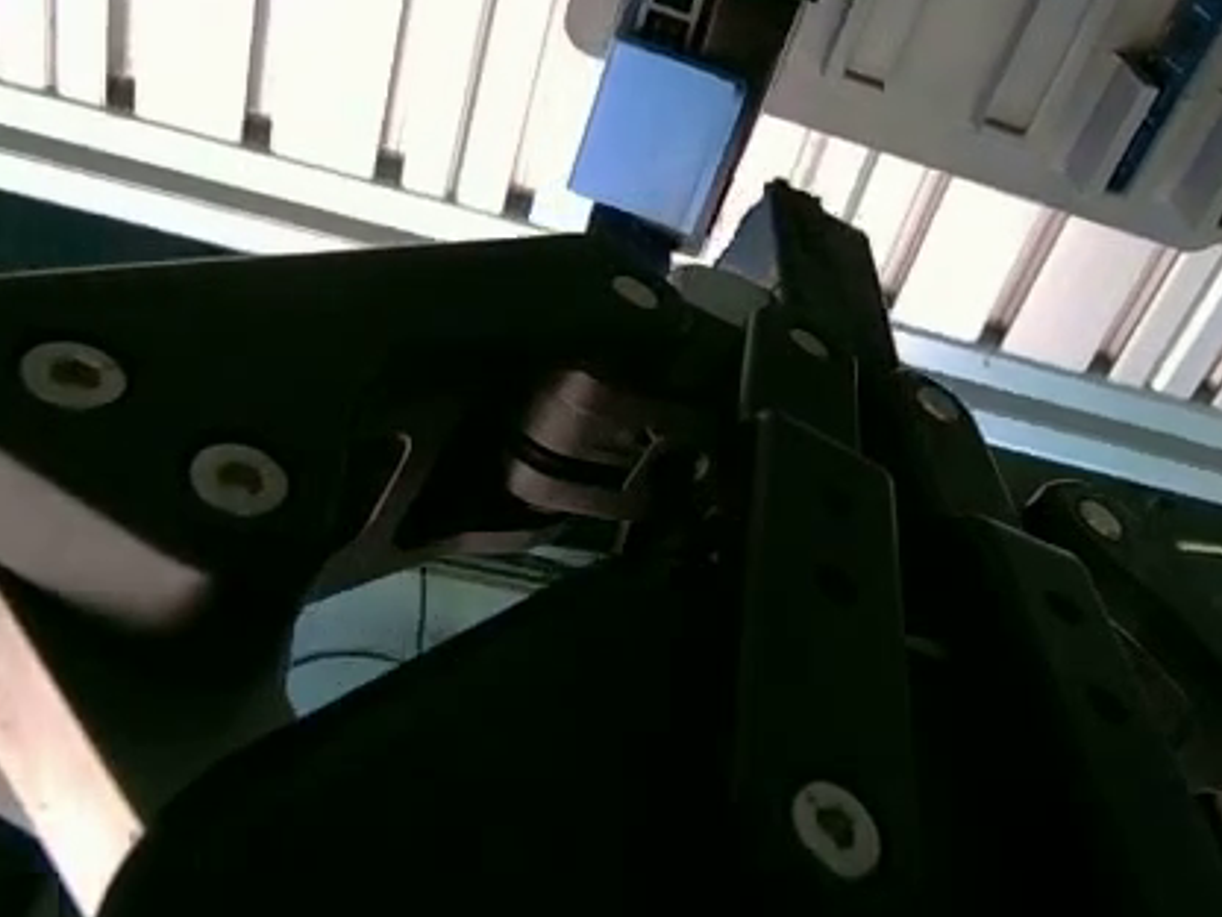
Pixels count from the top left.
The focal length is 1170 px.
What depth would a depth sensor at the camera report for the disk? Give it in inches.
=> 7.0 inches
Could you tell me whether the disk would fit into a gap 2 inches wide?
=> Yes
